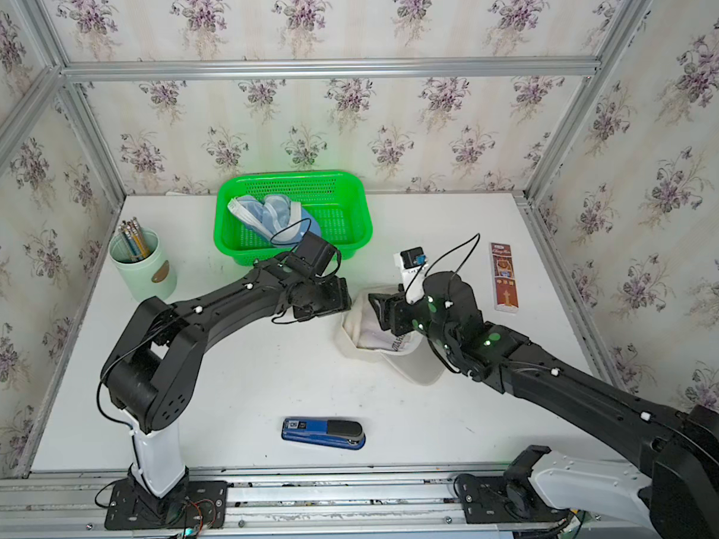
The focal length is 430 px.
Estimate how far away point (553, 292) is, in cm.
102.9
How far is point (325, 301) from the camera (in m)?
0.81
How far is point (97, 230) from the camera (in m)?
1.12
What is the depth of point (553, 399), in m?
0.52
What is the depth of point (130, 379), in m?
0.49
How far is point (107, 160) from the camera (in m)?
1.14
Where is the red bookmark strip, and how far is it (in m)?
(504, 287), 1.022 m
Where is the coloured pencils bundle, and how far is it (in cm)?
(135, 242), 92.2 cm
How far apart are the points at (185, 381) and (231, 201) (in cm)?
66.5
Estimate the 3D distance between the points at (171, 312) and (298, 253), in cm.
26.9
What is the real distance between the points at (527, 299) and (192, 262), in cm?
80.9
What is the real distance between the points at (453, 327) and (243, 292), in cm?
30.7
